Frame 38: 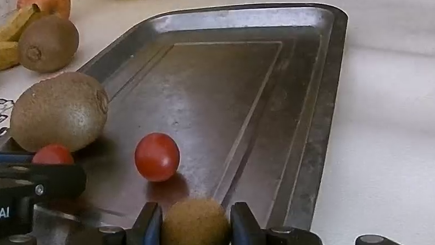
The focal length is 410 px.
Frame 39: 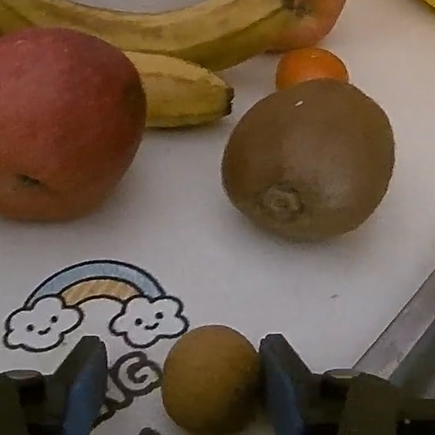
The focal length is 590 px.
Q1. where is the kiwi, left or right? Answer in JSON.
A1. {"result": "right"}

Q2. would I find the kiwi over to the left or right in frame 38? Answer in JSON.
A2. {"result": "left"}

